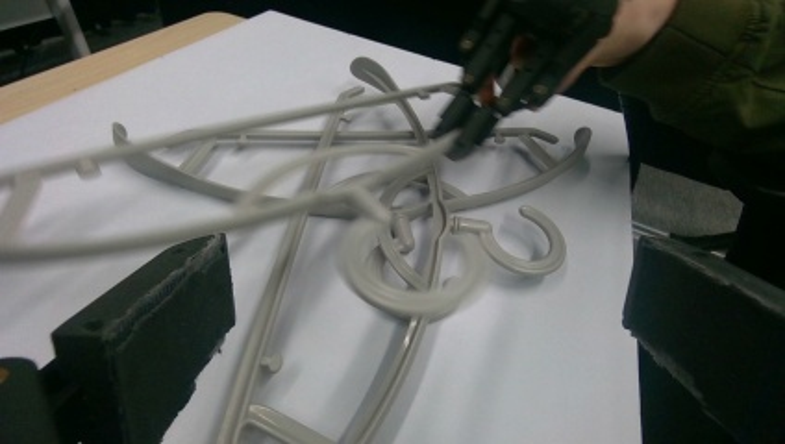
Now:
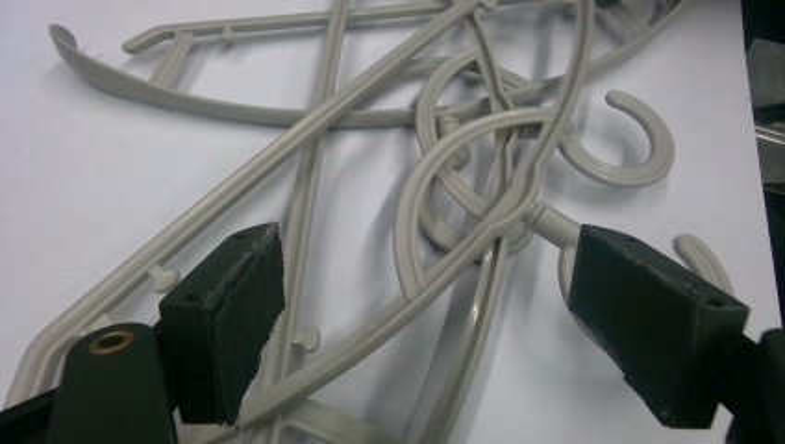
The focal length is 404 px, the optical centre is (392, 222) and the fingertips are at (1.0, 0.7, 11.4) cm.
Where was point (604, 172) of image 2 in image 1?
[512, 263]
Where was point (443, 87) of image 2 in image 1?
[399, 192]
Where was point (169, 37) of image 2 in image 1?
[198, 138]
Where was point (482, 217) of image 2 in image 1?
[418, 288]
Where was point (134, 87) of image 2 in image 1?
[165, 171]
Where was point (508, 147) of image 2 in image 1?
[441, 238]
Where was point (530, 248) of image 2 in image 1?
[455, 316]
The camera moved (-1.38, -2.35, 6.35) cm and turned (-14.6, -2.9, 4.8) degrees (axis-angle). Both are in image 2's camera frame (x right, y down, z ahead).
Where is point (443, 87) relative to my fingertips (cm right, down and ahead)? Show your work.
Match in image 1: (399, 192)
Lens distortion: small
Without the rotation = (399, 192) rotated by (14.6, 2.9, -4.8) degrees = (413, 83)
Shift in x = 413 - 443 = -30 px
Pixels from centre = 413 - 392 = 21 px
Depth = (focal length * move right - pixels from centre * move ahead) / shift = (404 * (-1.38) - 21 * 6.35) / (-30) = (-557.52 - 133.35) / (-30) = -690.87 / (-30) = 23.0 cm
Right of the camera = (x - centre x) * depth / focal length = (443 - 392) * 23.0 / 404 = 2.9 cm
Down from the camera = (y - centre y) * depth / focal length = (87 - 222) * 23.0 / 404 = -7.7 cm
Offset = (right, down, depth) - fingertips = (2.9, -7.7, 23.0) - (1.0, 0.7, 11.4) = (1.9, -8.4, 11.6) cm
Between the fingers? no
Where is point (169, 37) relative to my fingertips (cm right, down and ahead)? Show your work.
Match in image 1: (198, 138)
Lens distortion: small
Without the rotation = (198, 138) rotated by (14.6, 2.9, -4.8) degrees = (196, 43)
Shift in x = 196 - 169 = 27 px
Pixels from centre = 196 - 392 = -196 px
Depth = (focal length * move right - pixels from centre * move ahead) / shift = (404 * (-1.38) - (-196) * 6.35) / 27 = (-557.52 - (-1244.6)) / 27 = 687.08 / 27 = 25.4 cm
Right of the camera: about -14.3 cm
Down from the camera: about -11.7 cm
Offset = (right, down, depth) - fingertips = (-14.3, -11.7, 25.4) - (1.0, 0.7, 11.4) = (-15.3, -12.4, 14.0) cm
Between the fingers? no
